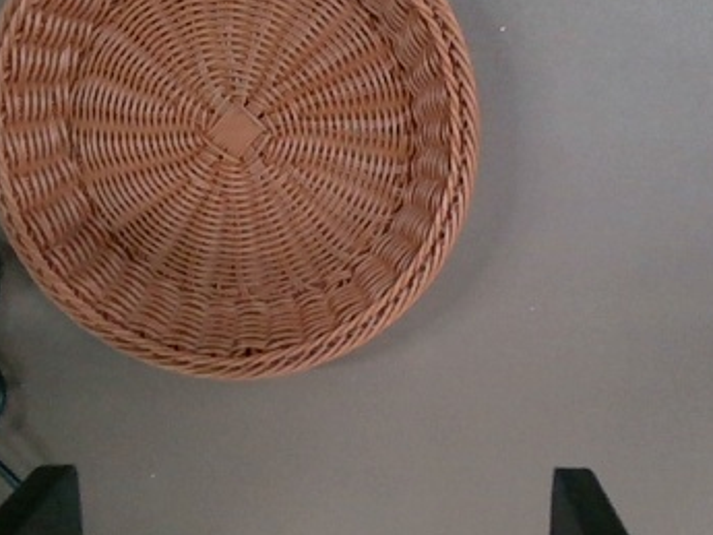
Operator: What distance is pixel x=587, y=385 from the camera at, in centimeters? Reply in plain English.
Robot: The z-distance from the camera to pixel x=587, y=385 is 53.6 centimeters.
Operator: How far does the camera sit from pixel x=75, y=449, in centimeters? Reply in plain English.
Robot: Seen from the camera, pixel x=75, y=449 lies at a depth of 57.5 centimeters.
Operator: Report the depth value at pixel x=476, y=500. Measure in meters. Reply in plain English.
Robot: Pixel x=476, y=500 has a depth from the camera of 0.562 meters.
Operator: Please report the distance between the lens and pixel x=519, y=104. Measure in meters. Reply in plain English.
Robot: The camera is separated from pixel x=519, y=104 by 0.497 meters.
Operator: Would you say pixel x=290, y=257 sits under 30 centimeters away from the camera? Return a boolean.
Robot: false
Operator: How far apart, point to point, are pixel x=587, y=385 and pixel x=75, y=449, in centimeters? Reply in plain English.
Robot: Between pixel x=587, y=385 and pixel x=75, y=449, the distance is 35.7 centimeters.
